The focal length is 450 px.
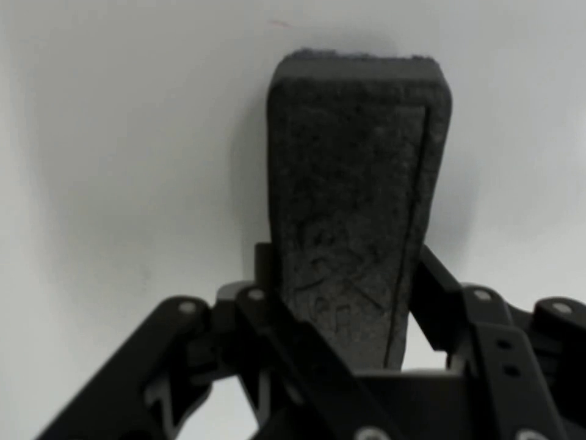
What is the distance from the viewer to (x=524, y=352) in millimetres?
97

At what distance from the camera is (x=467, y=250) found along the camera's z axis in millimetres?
203

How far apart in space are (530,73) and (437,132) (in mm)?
74

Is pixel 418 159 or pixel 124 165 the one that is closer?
pixel 418 159

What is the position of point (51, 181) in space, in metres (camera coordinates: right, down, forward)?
(-0.132, -0.021, 0.236)

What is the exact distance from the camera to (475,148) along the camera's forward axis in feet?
0.62

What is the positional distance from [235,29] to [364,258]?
109 millimetres

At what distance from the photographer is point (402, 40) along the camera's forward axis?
0.574 feet

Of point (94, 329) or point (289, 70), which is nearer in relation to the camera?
point (289, 70)

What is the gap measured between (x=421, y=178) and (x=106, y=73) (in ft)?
0.51

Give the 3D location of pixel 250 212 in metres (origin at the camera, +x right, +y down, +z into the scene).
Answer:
(-0.021, -0.003, 0.215)

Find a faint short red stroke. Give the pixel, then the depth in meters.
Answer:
(279, 23), 0.180 meters

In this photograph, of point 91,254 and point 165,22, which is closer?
point 165,22

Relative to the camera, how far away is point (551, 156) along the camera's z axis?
18.5 cm

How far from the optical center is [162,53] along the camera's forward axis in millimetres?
194

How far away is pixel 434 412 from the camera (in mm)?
88

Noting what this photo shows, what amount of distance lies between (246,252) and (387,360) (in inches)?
3.55

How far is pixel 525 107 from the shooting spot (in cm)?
17.9
